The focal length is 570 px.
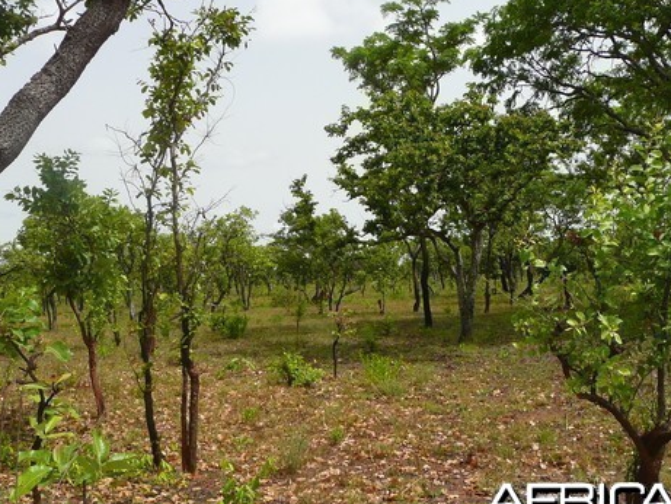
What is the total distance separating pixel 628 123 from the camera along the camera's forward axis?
2100 cm

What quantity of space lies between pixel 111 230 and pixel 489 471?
6.50 m

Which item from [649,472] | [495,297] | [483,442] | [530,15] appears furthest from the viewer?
[495,297]

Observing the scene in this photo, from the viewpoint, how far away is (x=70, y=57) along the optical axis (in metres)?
5.29

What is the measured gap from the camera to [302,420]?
12.3m

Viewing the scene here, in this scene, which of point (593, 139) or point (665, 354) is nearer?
point (665, 354)

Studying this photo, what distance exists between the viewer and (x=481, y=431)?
1071 centimetres

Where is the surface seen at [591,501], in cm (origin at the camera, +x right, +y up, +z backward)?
(266, -259, -615)

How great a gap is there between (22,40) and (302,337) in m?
21.0

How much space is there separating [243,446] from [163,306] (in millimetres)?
3548

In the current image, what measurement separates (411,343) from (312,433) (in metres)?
12.2

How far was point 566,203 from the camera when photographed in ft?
51.4

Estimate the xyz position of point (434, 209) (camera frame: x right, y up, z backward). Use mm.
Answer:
(3729, 1634, -21617)

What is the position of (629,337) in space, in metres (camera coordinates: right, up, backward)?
(2.76, -0.80, -5.49)

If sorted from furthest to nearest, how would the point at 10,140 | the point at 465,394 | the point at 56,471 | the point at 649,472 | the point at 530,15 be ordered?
the point at 530,15 > the point at 465,394 > the point at 649,472 > the point at 10,140 > the point at 56,471

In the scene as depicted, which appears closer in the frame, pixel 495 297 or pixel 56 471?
pixel 56 471

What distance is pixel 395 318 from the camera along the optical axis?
107 ft

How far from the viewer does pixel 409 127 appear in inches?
844

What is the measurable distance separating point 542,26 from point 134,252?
16345 millimetres

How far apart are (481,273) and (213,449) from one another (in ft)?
117

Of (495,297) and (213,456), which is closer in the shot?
(213,456)

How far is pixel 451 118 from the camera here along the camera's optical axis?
21.6 meters

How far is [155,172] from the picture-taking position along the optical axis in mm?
8164
